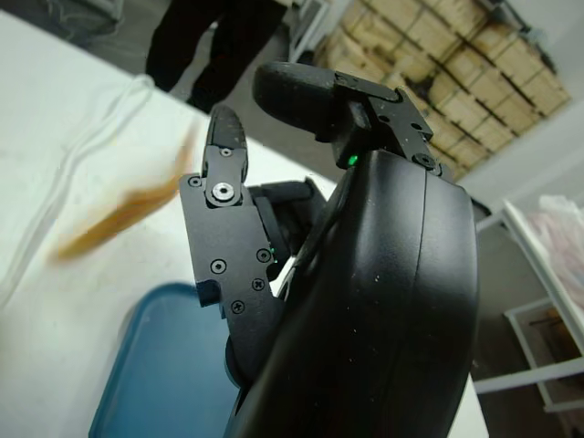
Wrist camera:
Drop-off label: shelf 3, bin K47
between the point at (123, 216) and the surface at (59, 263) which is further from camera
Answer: point at (123, 216)
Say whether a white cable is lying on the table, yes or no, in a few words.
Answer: Yes, there is.
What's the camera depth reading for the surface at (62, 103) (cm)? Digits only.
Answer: 32
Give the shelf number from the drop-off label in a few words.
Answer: Shelf 3
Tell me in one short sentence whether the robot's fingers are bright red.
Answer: No, the robot's fingers are black.
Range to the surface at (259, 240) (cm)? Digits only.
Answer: 8
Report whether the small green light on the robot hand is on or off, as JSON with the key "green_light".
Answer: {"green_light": "on"}
